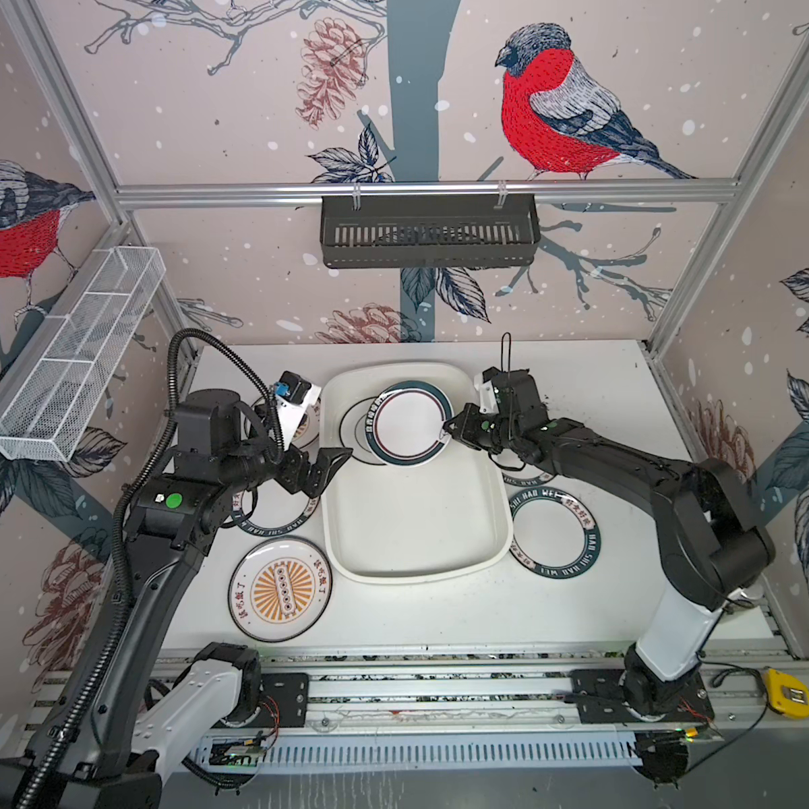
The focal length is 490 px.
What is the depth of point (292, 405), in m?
0.59
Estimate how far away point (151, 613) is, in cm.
43.2
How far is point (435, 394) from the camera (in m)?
0.97
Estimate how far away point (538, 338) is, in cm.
126.0
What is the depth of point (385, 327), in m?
1.24
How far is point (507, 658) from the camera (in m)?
0.81
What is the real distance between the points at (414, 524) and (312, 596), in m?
0.22
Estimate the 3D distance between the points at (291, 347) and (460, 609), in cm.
75.0
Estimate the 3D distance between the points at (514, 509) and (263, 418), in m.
0.54
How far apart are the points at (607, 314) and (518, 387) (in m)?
0.61
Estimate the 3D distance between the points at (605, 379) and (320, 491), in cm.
82.2
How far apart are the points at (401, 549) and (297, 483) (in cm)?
35.6
